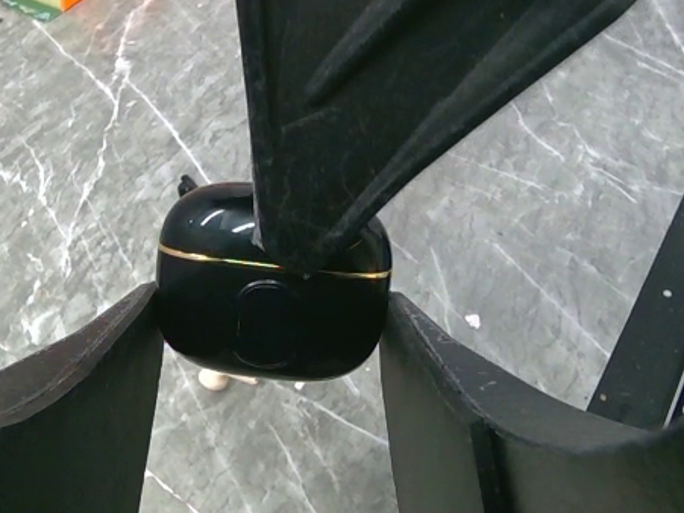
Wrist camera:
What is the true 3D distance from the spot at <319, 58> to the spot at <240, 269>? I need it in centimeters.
Approximately 4.8 cm.
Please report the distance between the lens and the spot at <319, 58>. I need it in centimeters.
I'd say 9.7 cm.
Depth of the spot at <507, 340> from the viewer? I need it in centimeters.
Close to 34.5 cm.
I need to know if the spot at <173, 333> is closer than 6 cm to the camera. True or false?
False
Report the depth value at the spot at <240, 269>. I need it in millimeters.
125 mm from the camera.
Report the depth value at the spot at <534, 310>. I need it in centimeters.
35.6 cm.
